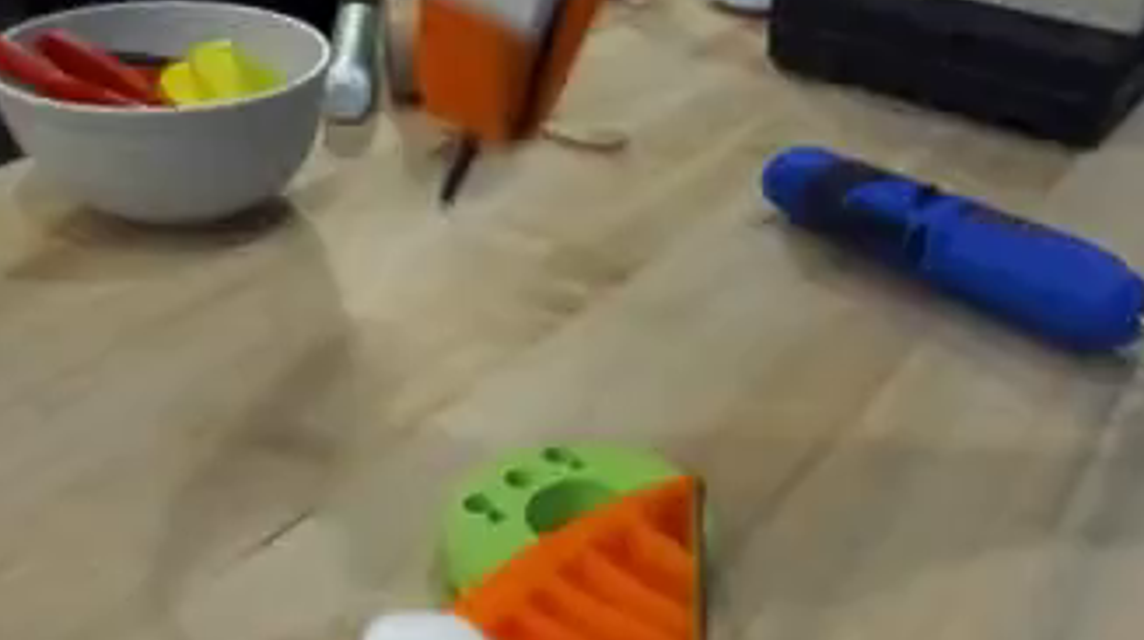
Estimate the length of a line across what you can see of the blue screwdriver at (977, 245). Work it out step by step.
Actual size ≈ 4.3 cm
Edges: (960, 297), (991, 208)
Size in the image = √((991 - 960)² + (297 - 208)²) = 94 px
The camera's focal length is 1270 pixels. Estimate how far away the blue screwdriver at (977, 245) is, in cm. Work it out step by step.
Depth = focal length × actual size / size in the image = 1270 × 4.3 / 94 = 58.1 cm
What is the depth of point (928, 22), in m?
0.782
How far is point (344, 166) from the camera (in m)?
0.679
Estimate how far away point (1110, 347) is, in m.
0.559
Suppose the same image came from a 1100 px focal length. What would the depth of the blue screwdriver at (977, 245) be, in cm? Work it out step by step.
Depth = focal length × actual size / size in the image = 1100 × 4.3 / 94 = 50.3 cm
